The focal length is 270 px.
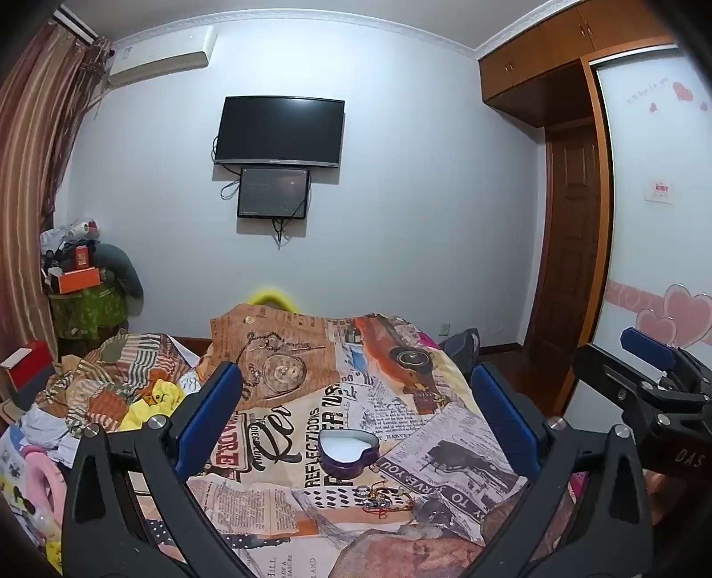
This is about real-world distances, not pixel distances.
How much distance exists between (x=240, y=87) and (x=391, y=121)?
1004mm

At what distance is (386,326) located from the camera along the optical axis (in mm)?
1026

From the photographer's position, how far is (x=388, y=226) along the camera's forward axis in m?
1.679

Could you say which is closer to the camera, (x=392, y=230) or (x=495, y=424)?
(x=495, y=424)

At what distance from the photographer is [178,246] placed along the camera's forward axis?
1.403 metres

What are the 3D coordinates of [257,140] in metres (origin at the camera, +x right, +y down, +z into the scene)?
(-0.558, -0.825, 1.318)

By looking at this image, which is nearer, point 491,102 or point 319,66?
point 319,66

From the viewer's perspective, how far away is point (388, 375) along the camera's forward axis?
79.8cm

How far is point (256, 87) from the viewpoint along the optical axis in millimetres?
1285

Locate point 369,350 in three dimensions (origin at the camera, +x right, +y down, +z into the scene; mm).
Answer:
(44, 223, 941)

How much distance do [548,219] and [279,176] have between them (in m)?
2.061

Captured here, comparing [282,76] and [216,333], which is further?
[282,76]

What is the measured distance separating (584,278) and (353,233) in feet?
5.553

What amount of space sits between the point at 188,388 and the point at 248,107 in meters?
1.476

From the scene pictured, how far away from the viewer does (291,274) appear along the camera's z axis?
5.296 feet

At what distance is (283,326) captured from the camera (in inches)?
35.50

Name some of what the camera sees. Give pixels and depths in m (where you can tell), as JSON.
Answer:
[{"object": "door", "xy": [569, 266], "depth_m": 1.609}, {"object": "wardrobe", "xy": [645, 222]}, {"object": "purple heart-shaped box", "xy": [349, 454], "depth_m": 0.368}, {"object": "cluttered stand", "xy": [84, 303]}, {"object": "printed cloth", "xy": [450, 458], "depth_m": 0.376}, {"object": "red box", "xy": [22, 373]}]

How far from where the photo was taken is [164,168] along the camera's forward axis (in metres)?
1.266
